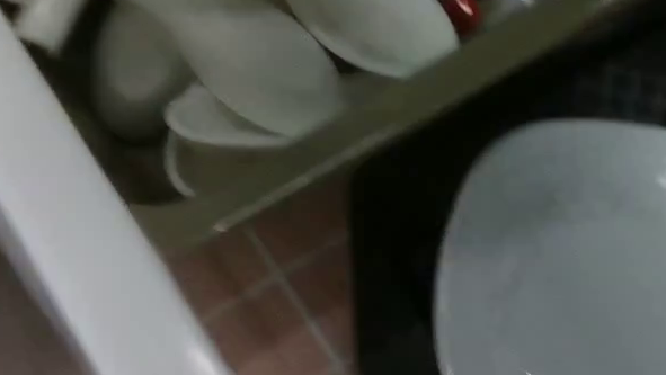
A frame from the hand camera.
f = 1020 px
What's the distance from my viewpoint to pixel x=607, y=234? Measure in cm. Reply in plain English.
The distance between the lens and pixel x=607, y=234 is 35.7 cm.
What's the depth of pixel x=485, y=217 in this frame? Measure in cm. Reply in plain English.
Seen from the camera, pixel x=485, y=217 lies at a depth of 34.2 cm.
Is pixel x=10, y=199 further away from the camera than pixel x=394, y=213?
No.
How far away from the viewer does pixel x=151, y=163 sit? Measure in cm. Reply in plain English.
The camera depth at pixel x=151, y=163 is 35.2 cm.
